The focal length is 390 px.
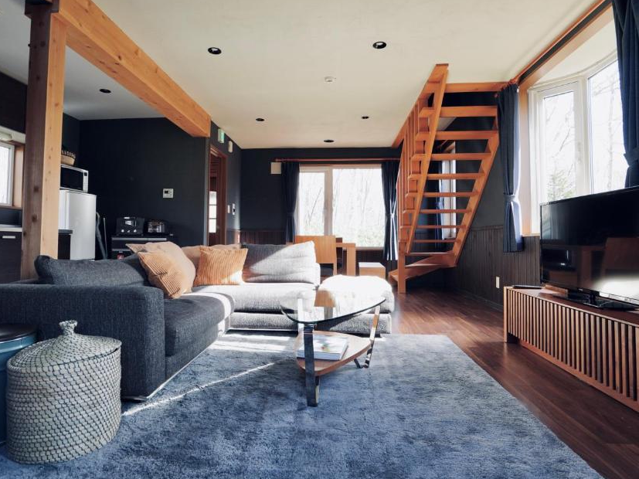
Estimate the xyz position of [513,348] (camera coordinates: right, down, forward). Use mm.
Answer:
(1465, 821, 3024)

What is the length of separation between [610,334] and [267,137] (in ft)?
19.1

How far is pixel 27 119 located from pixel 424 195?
168 inches

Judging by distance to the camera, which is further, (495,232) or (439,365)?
(495,232)

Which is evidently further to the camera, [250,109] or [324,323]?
[250,109]

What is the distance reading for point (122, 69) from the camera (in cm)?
330

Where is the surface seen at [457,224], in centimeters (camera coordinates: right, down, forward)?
(215, -24, 614)

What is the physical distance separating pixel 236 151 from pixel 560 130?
17.1 feet

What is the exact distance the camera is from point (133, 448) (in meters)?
1.48

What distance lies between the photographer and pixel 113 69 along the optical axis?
3.33m

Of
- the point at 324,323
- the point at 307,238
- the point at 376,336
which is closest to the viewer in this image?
the point at 324,323

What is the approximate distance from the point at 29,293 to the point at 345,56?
3.28 metres

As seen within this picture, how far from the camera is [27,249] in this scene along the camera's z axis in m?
2.43

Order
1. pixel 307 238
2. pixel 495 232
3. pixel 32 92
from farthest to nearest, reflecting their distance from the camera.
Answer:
pixel 307 238, pixel 495 232, pixel 32 92

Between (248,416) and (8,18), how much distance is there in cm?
361

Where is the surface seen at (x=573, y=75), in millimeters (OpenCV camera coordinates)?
(2433, -1579, 3782)

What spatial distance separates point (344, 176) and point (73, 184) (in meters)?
4.67

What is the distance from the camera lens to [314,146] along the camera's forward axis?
7.58m

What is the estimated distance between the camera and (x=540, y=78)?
13.0 ft

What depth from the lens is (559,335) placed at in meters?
2.51

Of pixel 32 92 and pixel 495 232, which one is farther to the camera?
pixel 495 232

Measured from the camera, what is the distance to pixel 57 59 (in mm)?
2525

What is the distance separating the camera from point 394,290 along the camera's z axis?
6.47 metres
